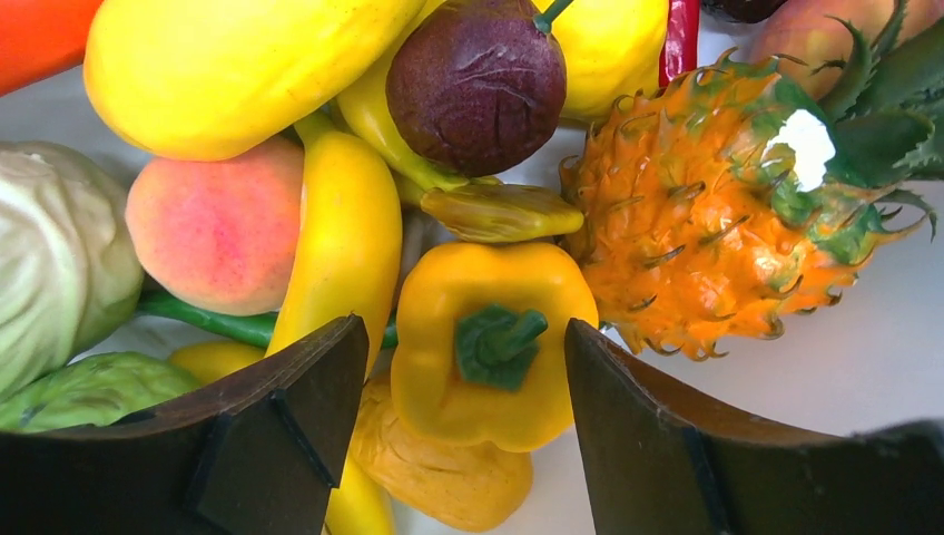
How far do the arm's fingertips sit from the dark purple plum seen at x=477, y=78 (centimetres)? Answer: That's about 7.3 cm.
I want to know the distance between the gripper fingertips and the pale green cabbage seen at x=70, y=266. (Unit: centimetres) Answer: Around 13.2 cm, I'd say.
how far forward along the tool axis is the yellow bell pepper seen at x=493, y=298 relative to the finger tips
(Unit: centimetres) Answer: Estimated 0.7 cm.
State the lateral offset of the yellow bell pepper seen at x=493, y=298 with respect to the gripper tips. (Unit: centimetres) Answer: My estimate is 0.9 cm right.
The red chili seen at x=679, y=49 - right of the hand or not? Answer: yes
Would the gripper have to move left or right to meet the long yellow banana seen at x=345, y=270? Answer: Left, as far as I can tell.
